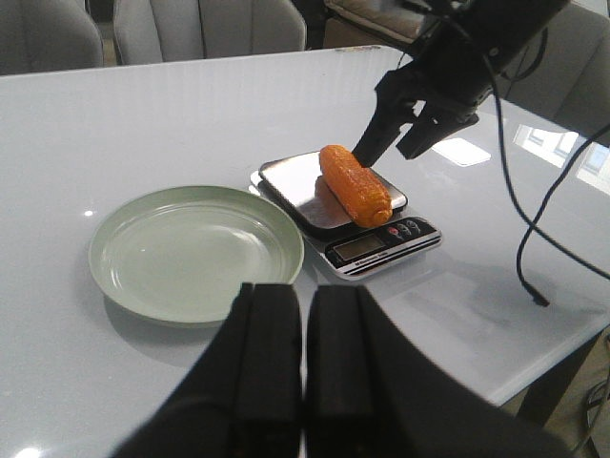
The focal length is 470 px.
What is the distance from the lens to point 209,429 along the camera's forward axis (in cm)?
6.5

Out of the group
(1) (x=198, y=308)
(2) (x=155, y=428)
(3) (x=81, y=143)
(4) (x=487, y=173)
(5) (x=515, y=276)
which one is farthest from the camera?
(4) (x=487, y=173)

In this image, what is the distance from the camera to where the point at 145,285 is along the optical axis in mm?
422

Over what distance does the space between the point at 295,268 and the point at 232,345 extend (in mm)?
353

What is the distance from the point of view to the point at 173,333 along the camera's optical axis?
39.4 cm

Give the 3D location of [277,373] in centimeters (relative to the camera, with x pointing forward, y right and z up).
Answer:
(8.0, -0.5, -2.8)

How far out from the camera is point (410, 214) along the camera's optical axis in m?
0.544

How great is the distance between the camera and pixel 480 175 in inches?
27.17

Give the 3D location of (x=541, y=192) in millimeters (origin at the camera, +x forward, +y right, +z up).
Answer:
(671, 336, 22)

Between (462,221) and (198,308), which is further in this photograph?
(462,221)

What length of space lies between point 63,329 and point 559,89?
1.116m

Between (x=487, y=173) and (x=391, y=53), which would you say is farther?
(x=391, y=53)

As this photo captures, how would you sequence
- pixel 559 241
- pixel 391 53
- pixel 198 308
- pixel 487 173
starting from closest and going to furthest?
pixel 198 308
pixel 559 241
pixel 487 173
pixel 391 53

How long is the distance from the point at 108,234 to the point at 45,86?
1.433 ft

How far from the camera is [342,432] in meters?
0.076

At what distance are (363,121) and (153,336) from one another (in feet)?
1.718

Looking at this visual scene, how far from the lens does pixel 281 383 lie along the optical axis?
0.078 metres

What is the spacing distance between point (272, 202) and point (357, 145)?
0.378 ft

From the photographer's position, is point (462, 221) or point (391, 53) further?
point (391, 53)

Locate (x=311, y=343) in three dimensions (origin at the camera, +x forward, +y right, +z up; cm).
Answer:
(9.5, 0.1, -2.7)

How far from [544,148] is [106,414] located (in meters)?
0.751

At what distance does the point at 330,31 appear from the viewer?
1.981 metres

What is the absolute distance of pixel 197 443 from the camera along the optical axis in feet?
0.205
